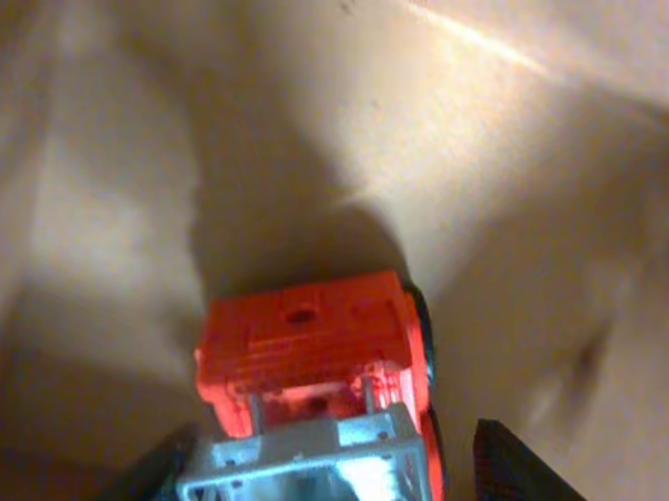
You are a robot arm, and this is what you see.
> What's the lateral misalignment of the red toy relative to the jaws in cm?
Left: 0.5 centimetres.
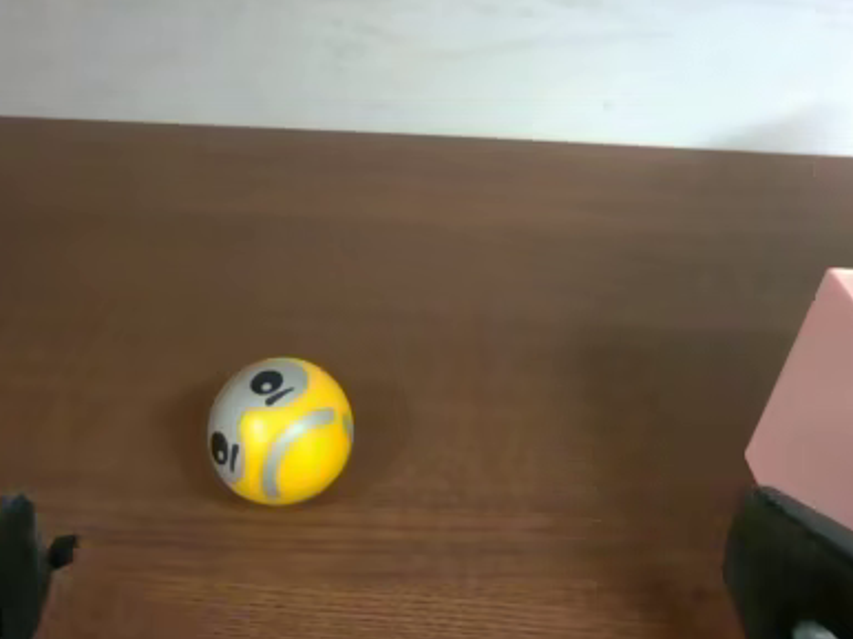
> What's the lateral misalignment of the yellow ball relative to the jaws?
1) left: 4.3 centimetres
2) right: 4.3 centimetres
1
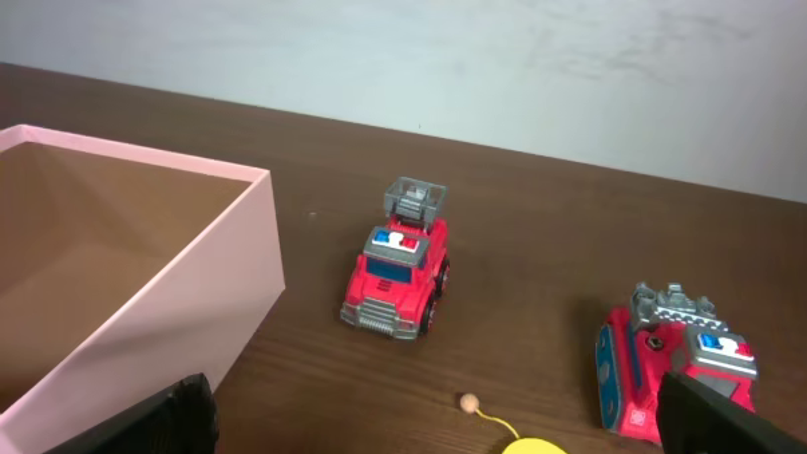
> What's the lateral misalignment of the red toy at pixel (399, 279) relative to the jaws in cm?
Left: 1.8 centimetres.
